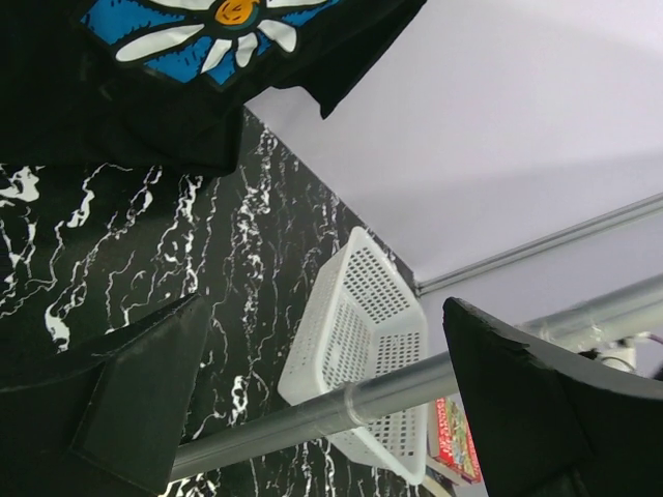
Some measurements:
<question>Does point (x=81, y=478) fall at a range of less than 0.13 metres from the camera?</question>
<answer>Yes</answer>
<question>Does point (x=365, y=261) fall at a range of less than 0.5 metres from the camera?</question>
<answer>No</answer>
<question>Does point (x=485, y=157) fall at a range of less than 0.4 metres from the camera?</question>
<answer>No</answer>
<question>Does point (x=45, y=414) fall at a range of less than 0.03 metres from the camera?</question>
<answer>No</answer>
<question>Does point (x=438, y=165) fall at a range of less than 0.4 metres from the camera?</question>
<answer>No</answer>
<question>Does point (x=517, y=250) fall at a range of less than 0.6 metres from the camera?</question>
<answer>No</answer>
